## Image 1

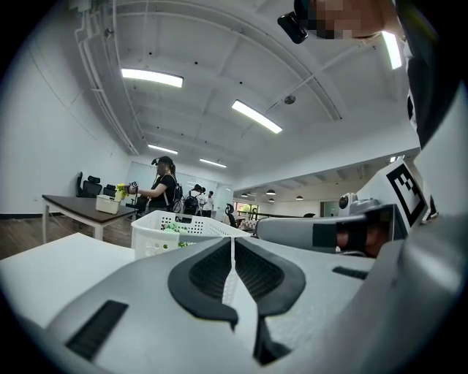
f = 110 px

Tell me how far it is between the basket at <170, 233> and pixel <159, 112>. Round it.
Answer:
~447 cm
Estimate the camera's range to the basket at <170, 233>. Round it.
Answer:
~17 cm
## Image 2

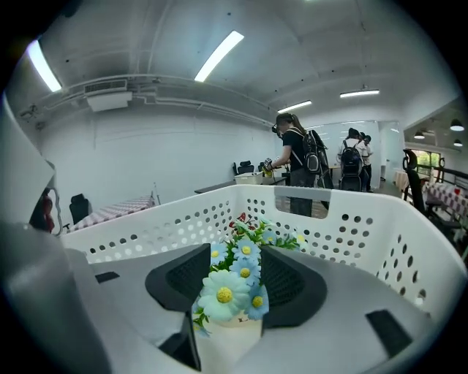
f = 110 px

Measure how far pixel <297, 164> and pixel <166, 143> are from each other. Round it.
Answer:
~287 cm
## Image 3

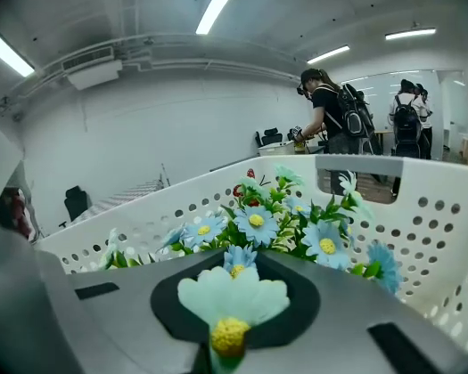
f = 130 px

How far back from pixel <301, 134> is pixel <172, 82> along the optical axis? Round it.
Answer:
~110 cm
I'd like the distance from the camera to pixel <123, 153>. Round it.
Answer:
~218 cm
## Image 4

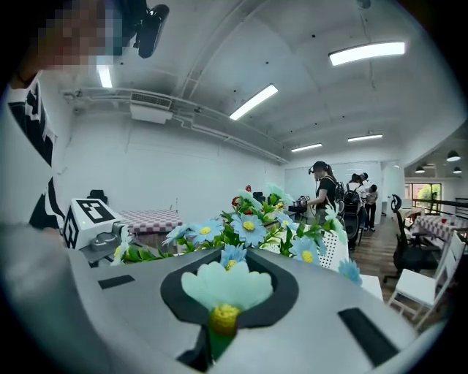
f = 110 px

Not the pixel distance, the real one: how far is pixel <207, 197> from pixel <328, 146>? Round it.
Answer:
~546 cm
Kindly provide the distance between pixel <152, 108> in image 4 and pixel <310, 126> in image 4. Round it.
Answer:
~515 cm
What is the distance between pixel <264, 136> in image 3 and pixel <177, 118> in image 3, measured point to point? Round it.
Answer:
~207 cm
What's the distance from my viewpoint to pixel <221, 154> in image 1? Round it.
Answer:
~509 cm
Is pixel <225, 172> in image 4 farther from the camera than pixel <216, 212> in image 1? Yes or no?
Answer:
No
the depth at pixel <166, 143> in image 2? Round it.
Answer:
~240 cm
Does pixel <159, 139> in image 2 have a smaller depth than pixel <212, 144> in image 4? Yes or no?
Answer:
Yes
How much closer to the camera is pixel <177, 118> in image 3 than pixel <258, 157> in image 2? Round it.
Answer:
205 cm
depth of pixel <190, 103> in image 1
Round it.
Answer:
~265 cm
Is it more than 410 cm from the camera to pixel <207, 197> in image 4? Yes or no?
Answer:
No
